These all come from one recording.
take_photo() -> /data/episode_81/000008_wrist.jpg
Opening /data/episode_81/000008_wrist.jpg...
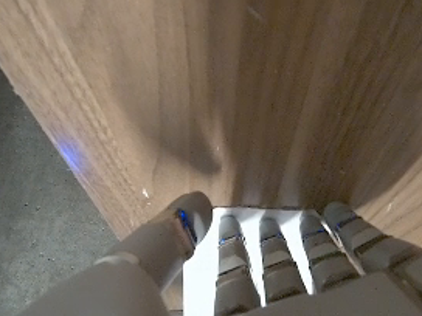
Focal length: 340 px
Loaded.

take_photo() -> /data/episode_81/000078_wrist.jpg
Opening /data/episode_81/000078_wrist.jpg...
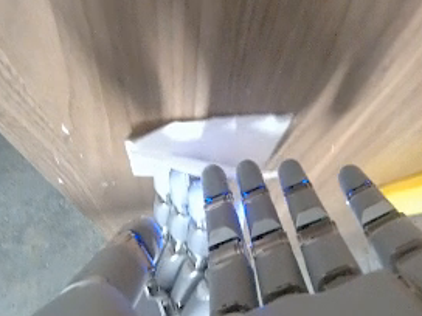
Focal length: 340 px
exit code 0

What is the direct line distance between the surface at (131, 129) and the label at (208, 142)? About 1.9 inches
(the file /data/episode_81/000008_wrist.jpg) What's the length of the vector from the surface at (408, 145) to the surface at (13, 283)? About 45.0 inches
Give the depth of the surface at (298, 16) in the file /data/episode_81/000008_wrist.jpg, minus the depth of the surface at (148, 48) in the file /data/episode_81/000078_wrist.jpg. -2.3 inches
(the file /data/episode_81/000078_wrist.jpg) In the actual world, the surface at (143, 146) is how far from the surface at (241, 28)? About 4.1 inches
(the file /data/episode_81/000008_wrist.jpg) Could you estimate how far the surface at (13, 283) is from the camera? About 39.6 inches
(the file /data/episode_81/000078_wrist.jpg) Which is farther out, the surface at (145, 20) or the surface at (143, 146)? The surface at (143, 146)
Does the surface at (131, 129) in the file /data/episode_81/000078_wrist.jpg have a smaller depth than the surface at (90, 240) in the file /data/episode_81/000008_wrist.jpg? Yes
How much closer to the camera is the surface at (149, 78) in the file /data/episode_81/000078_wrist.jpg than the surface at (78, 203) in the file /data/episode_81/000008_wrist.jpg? 35.1 inches
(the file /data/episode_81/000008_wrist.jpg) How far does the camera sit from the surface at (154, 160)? About 6.2 inches
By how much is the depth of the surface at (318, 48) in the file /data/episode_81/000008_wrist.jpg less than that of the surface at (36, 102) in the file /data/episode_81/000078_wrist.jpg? 3.1 inches
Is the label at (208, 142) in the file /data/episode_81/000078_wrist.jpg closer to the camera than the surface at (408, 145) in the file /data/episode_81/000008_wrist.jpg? No
